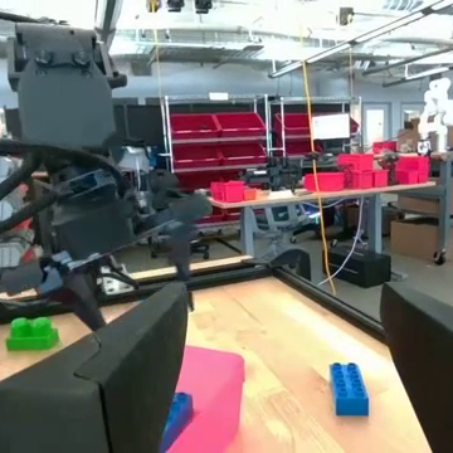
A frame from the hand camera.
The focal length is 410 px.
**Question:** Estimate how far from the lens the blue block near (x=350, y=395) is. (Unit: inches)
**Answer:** 15.6 in

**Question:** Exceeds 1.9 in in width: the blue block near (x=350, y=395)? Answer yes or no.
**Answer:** no

